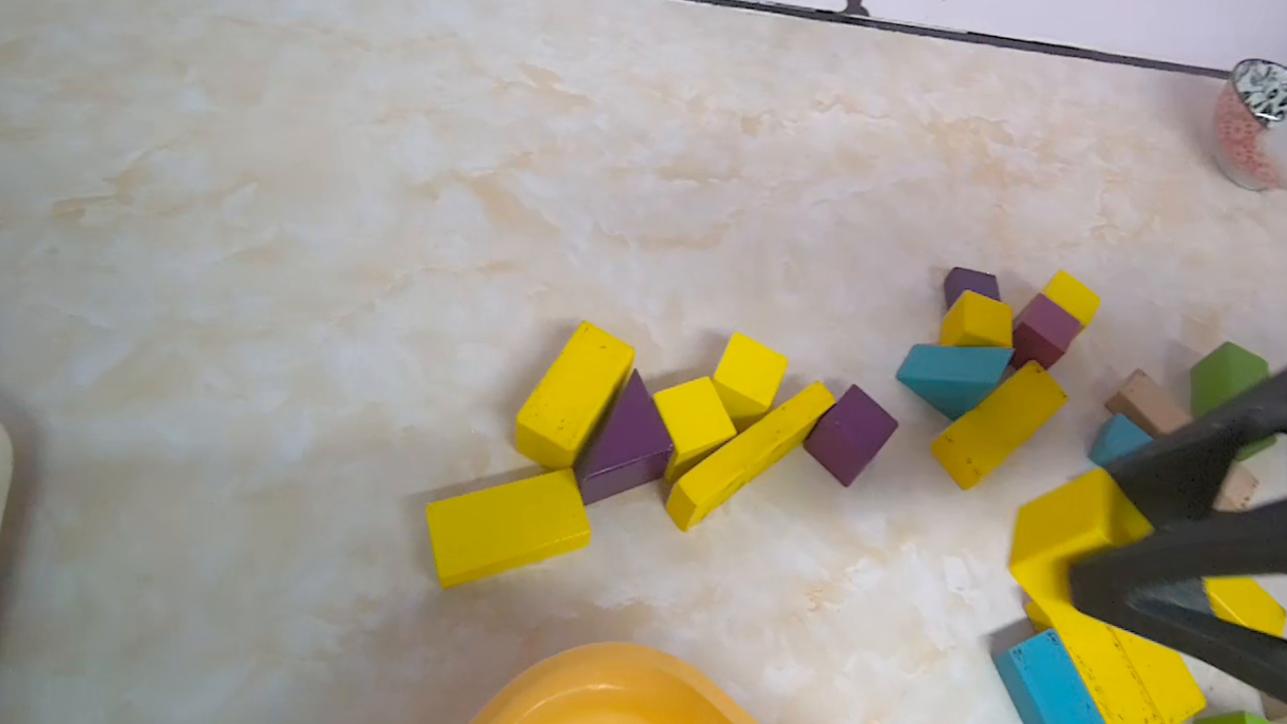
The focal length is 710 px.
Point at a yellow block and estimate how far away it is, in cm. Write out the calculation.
Pixel: (780, 429)
Edges: (671, 513), (830, 393)
Size in the image = √((830 - 671)² + (513 - 393)²) = 199 px
Real size ≈ 9.4 cm
Depth = focal length × real size / size in the image = 710 × 9.4 / 199 = 33.5 cm
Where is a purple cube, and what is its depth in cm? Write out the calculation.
Pixel: (858, 424)
Edges: (822, 466), (877, 404)
Size in the image = √((877 - 822)² + (466 - 404)²) = 83 px
Real size ≈ 3.9 cm
Depth = focal length × real size / size in the image = 710 × 3.9 / 83 = 33.4 cm
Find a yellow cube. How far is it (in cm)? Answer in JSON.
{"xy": [1027, 398], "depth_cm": 39.7}
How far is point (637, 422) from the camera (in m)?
0.310
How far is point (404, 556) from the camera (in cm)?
28.4
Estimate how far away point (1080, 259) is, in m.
0.493
